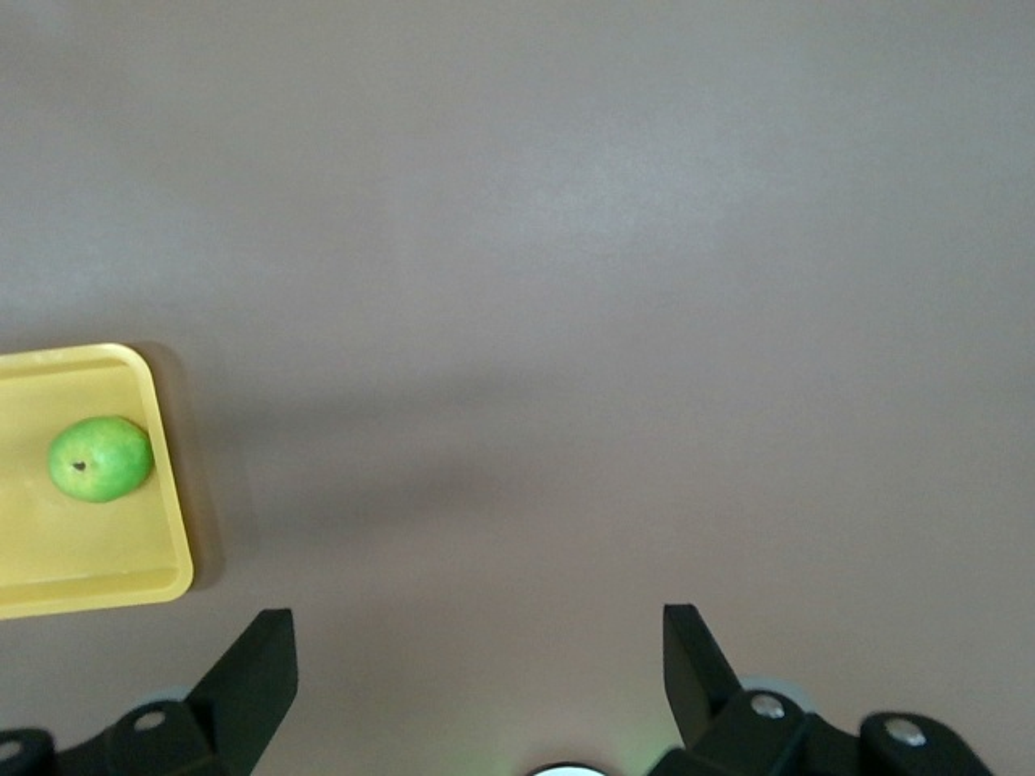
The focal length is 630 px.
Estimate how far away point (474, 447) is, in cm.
61.6
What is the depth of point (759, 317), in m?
0.585
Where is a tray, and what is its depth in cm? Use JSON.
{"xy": [97, 574], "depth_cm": 63.9}
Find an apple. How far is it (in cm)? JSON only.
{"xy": [99, 456], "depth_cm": 56.5}
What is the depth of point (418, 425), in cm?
61.3
